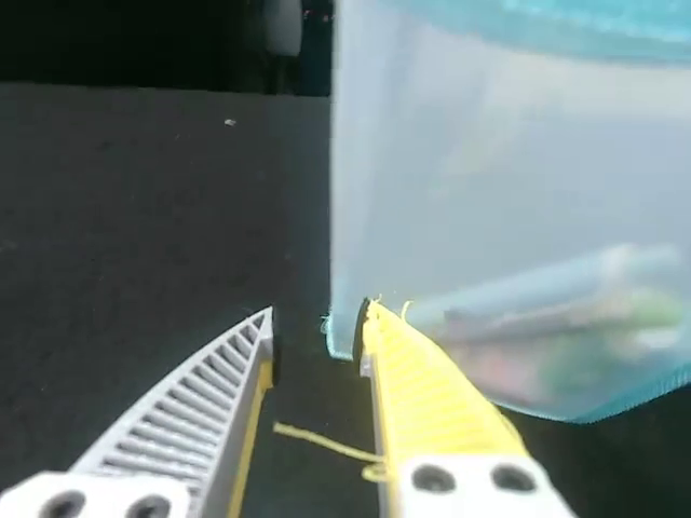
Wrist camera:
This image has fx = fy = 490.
The distance from the camera to point column 192, row 439 comes out to 88 mm.
The distance from the camera to point column 159, row 428 comes out to 85 mm.
The distance from the camera to point column 263, row 481 comes out to 225 mm.
The distance from the camera to point column 573, row 466 comes out to 231 mm.
The distance from the camera to point column 161, row 417 comes out to 87 mm.
The distance from the camera to point column 531, row 440 comes out to 241 mm.
Seen from the camera, point column 658, row 431 lies at a depth of 243 mm.
